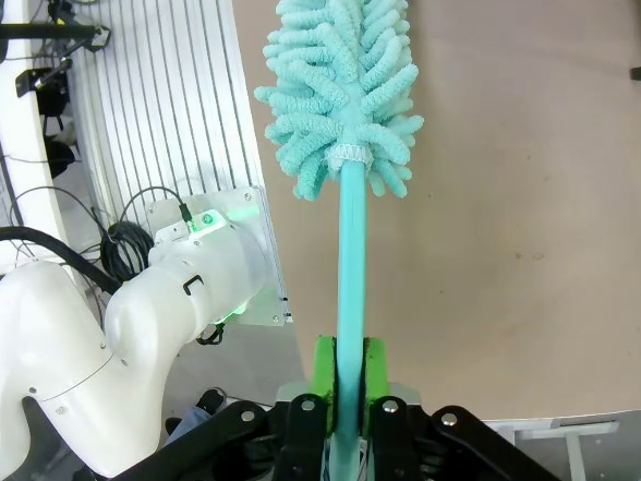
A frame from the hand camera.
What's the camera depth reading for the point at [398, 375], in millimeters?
465mm

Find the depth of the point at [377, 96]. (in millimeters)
142mm

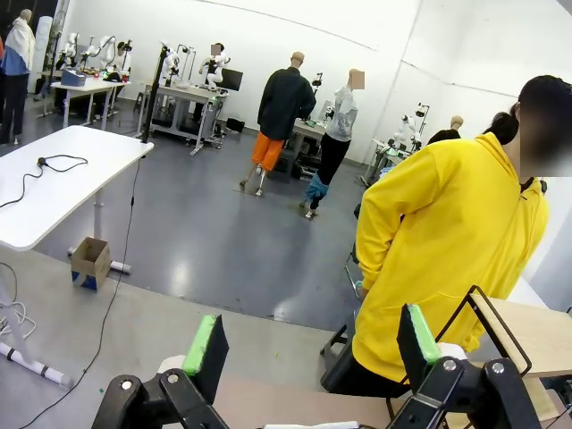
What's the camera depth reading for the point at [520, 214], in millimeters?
692mm

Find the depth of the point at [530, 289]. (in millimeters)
1544mm

